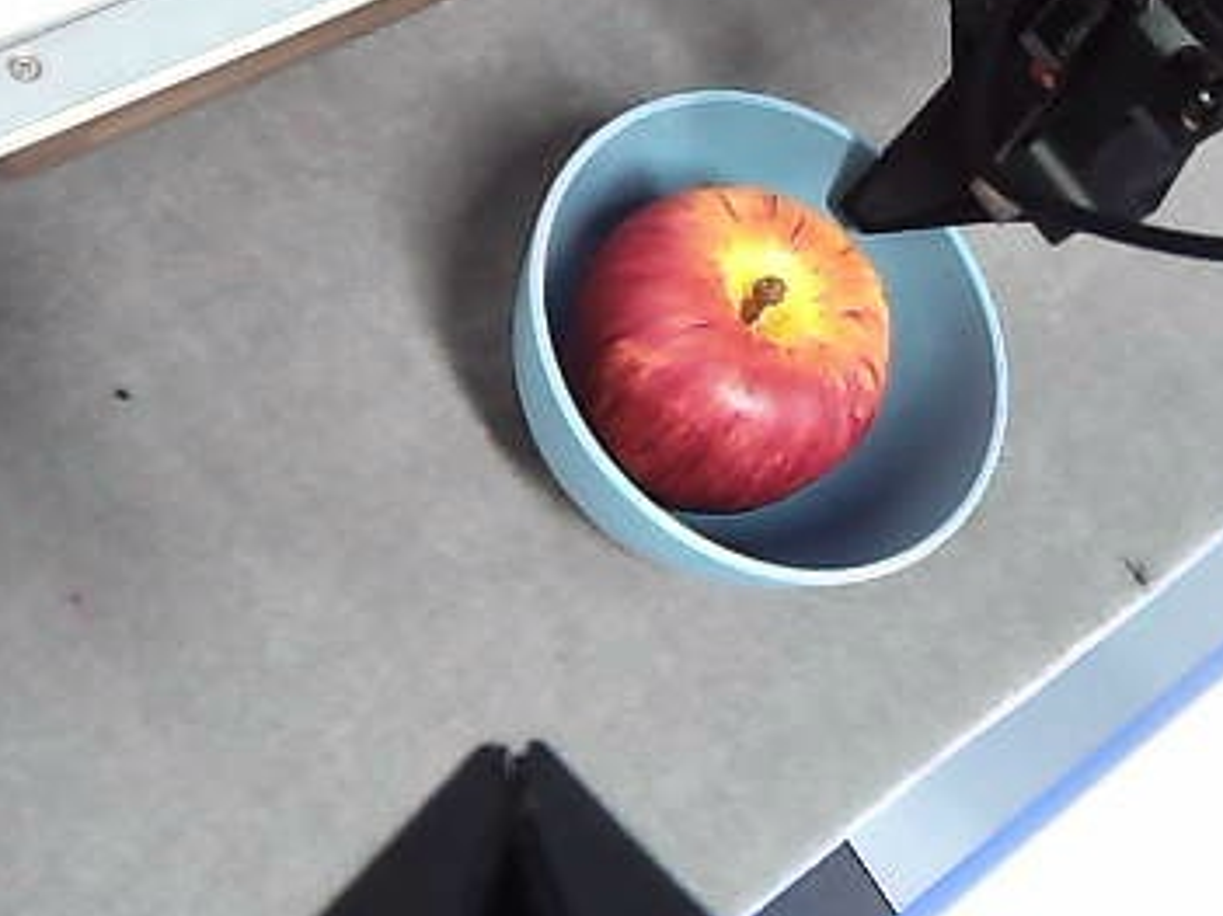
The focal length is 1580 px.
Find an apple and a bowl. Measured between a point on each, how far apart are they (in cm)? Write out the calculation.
Apple: pixel (729, 353), depth ≈ 34.6 cm
Bowl: pixel (907, 489), depth ≈ 37.8 cm
Offset across the image ≈ 5.6 cm
Depth offset = 37.8 - 34.6 = 3.2 cm
Distance = √(offset across the image² + depth offset²) = √(5.6² + 3.2²) = 6.4 cm
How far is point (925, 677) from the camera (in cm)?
40.8
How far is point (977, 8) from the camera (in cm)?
34.4
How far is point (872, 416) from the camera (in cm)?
36.7
